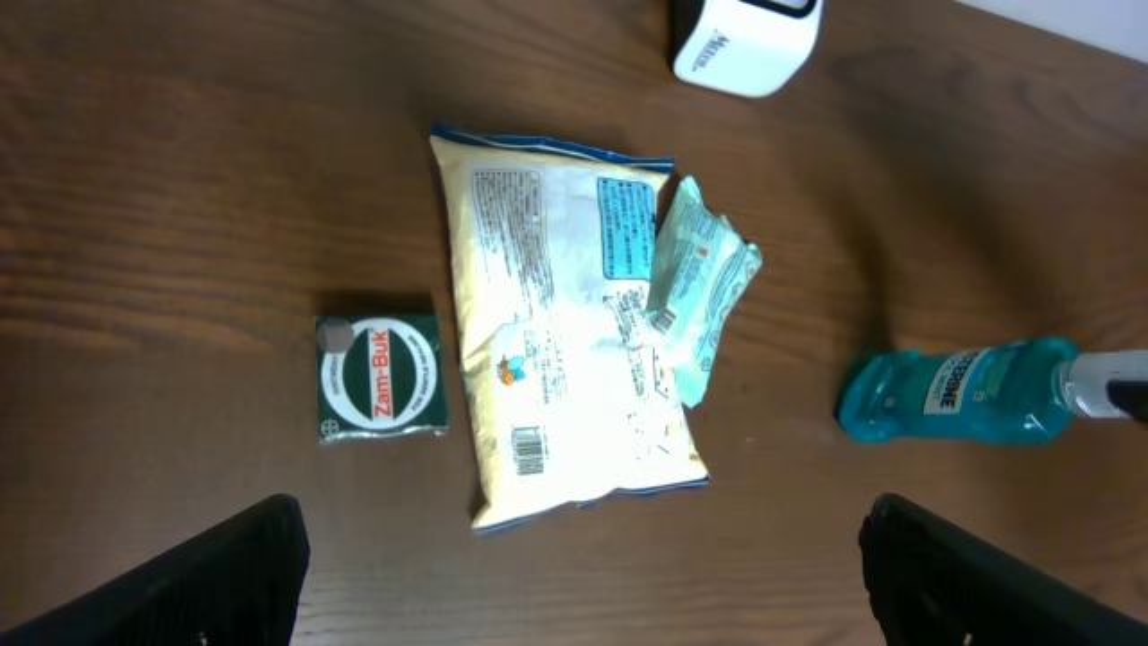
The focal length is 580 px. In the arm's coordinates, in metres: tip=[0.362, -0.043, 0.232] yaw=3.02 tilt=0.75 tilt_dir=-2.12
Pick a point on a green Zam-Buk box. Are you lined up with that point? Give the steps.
Green Zam-Buk box: pixel (381, 350)
Going straight down, the gripper lands at: (415, 470)
Error right in the image: about -0.024 m
Error up in the image: about 0.061 m
Image right, in the arm's axes = (cos(yaw), sin(yaw)) = (cos(3.02), sin(3.02)) = (-0.993, 0.121)
Image up, in the arm's axes = (-sin(yaw), cos(yaw)) = (-0.121, -0.993)
Move = error right * image right + error up * image up = -0.024 * (-0.993, 0.121) + 0.061 * (-0.121, -0.993) = (0.016, -0.063) m
Target = tip + move = (0.362, -0.043) + (0.016, -0.063) = (0.378, -0.106) m
Length of the move = sqrt(0.016^2 + (-0.063)^2) = 0.065 m
Lined up (within 0.02 m)? 0.065 >= 0.02, so no
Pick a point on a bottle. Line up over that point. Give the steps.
Bottle: pixel (1001, 395)
Going straight down, the gripper lands at: (415, 470)
Error right in the image: about 0.292 m
Error up in the image: about 0.043 m
Image right, in the arm's axes = (cos(yaw), sin(yaw)) = (cos(3.02), sin(3.02)) = (-0.993, 0.121)
Image up, in the arm's axes = (-sin(yaw), cos(yaw)) = (-0.121, -0.993)
Move = error right * image right + error up * image up = 0.292 * (-0.993, 0.121) + 0.043 * (-0.121, -0.993) = (-0.295, -0.007) m
Target = tip + move = (0.362, -0.043) + (-0.295, -0.007) = (0.067, -0.050) m
Length of the move = sqrt((-0.295)^2 + (-0.007)^2) = 0.295 m
Lined up before moving (within 0.02 m)? 0.295 >= 0.02, so no
